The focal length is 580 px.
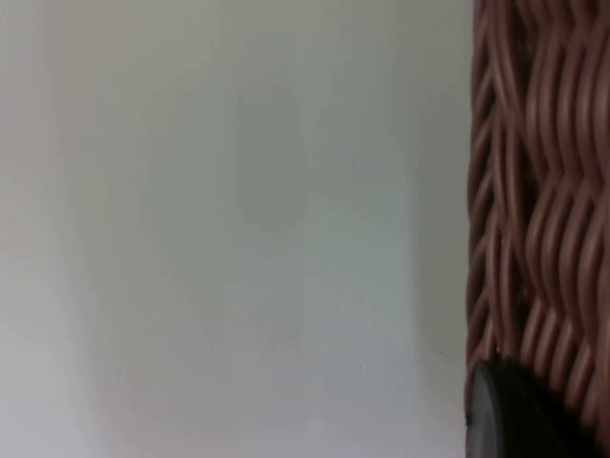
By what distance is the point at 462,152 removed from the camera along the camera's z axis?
259 millimetres

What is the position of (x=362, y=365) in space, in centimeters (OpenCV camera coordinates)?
(2.4, 5.6, 25.8)

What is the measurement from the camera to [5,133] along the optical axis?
0.642ft

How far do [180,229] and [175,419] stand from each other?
0.248 ft

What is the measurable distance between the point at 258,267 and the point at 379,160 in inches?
2.67

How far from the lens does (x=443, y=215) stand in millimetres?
261

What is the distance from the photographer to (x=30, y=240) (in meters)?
0.203

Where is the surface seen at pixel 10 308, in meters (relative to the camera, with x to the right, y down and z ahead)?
(-0.104, 0.024, 0.204)

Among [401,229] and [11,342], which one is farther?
[401,229]

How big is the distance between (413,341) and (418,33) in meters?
0.133

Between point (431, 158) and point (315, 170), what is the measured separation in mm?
54

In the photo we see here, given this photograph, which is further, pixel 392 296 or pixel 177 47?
pixel 392 296

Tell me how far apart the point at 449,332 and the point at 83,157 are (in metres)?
0.173

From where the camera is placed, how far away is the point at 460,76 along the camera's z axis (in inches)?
9.97

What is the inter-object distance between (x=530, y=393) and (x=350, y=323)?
132 mm

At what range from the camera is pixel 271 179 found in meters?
0.229

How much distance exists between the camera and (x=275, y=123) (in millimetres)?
227

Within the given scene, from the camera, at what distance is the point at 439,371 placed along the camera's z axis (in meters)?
0.274

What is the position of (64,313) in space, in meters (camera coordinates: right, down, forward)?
(-0.088, 0.026, 0.211)

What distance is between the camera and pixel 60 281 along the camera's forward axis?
20.9 cm
